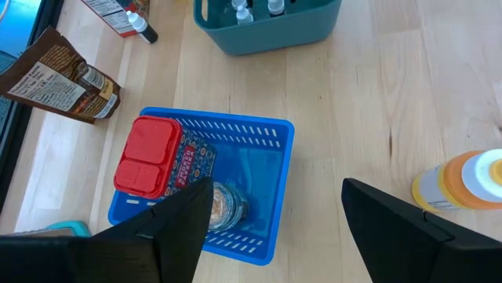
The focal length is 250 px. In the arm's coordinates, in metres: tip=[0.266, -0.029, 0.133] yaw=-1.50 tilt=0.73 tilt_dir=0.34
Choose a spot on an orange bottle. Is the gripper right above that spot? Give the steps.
Orange bottle: at (463, 185)
Where the gripper would land: (299, 214)
Offset right in the image: about 0.101 m
Offset up in the image: about 0.008 m
Image right, in the arm's axes = (cos(yaw), sin(yaw)) = (cos(-1.50), sin(-1.50)) = (0.071, -0.997)
Image up, in the arm's axes = (-sin(yaw), cos(yaw)) = (0.997, 0.071)
Move = offset right * image right + offset up * image up = 0.101 * (0.071, -0.997) + 0.008 * (0.997, 0.071) = (0.015, -0.100) m
Target = tip + move = (0.266, -0.029) + (0.015, -0.100) = (0.281, -0.129) m
Distance to move = sqrt(0.015^2 + (-0.100)^2) = 0.101 m
Lined up (within 0.02 m)? 0.101 >= 0.02, so no
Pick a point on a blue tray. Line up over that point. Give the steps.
Blue tray: at (274, 134)
Where the gripper would land: (299, 214)
Offset right in the image: about -0.016 m
Offset up in the image: about 0.066 m
Image right, in the arm's axes = (cos(yaw), sin(yaw)) = (cos(-1.50), sin(-1.50)) = (0.071, -0.997)
Image up, in the arm's axes = (-sin(yaw), cos(yaw)) = (0.997, 0.071)
Move = offset right * image right + offset up * image up = -0.016 * (0.071, -0.997) + 0.066 * (0.997, 0.071) = (0.065, 0.021) m
Target = tip + move = (0.266, -0.029) + (0.065, 0.021) = (0.331, -0.008) m
Distance to move = sqrt(0.065^2 + 0.021^2) = 0.068 m
Lined up before the move (within 0.02 m)? 0.068 >= 0.02, so no
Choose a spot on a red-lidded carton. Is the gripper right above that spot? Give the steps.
Red-lidded carton: at (153, 164)
Where the gripper would land: (299, 214)
Offset right in the image: about -0.107 m
Offset up in the image: about 0.034 m
Image right, in the arm's axes = (cos(yaw), sin(yaw)) = (cos(-1.50), sin(-1.50)) = (0.071, -0.997)
Image up, in the arm's axes = (-sin(yaw), cos(yaw)) = (0.997, 0.071)
Move = offset right * image right + offset up * image up = -0.107 * (0.071, -0.997) + 0.034 * (0.997, 0.071) = (0.026, 0.109) m
Target = tip + move = (0.266, -0.029) + (0.026, 0.109) = (0.292, 0.080) m
Distance to move = sqrt(0.026^2 + 0.109^2) = 0.112 m
Lined up (within 0.02 m)? 0.112 >= 0.02, so no
